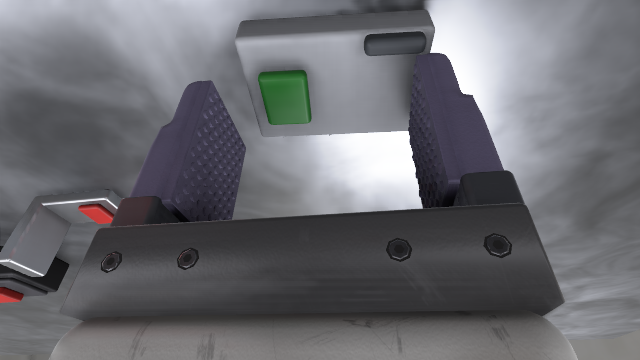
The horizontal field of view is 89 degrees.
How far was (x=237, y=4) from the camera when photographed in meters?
0.115

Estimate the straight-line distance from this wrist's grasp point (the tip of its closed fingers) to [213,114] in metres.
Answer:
0.039

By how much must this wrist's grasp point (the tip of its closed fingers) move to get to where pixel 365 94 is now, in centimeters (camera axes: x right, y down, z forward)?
(1.9, -0.5, 0.0)

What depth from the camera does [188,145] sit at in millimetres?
100

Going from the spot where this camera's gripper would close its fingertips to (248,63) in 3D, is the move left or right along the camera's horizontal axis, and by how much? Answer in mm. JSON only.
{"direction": "left", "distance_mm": 25}

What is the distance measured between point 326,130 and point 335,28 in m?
0.045

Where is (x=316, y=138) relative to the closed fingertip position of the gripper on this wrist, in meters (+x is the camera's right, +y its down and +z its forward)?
(-0.001, 0.007, 0.040)

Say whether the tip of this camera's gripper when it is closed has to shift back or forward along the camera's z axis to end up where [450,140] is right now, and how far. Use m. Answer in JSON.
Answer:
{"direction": "back", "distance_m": 0.043}

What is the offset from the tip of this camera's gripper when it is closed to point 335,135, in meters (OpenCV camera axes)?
(0.009, 0.005, 0.038)

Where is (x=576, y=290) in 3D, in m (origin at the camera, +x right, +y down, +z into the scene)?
(0.279, 0.120, 0.356)

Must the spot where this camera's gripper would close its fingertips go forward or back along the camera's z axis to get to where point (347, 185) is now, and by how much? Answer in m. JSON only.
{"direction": "forward", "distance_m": 0.073}

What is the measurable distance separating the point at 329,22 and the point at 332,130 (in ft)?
0.148

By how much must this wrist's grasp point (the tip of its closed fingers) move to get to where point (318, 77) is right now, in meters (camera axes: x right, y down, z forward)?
(0.000, -0.010, -0.006)

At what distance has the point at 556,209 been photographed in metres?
0.223

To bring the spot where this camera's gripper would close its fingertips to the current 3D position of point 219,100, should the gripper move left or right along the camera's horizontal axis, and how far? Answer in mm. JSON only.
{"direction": "left", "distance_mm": 37}

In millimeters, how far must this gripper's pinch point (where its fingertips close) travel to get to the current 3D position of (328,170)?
65

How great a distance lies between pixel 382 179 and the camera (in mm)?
196

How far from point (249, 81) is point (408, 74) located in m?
0.059

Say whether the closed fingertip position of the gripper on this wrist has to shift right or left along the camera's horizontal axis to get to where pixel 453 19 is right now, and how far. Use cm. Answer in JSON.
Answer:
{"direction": "right", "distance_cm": 4.9}

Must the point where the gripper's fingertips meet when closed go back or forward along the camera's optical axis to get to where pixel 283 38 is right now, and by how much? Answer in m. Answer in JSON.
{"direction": "back", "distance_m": 0.018}
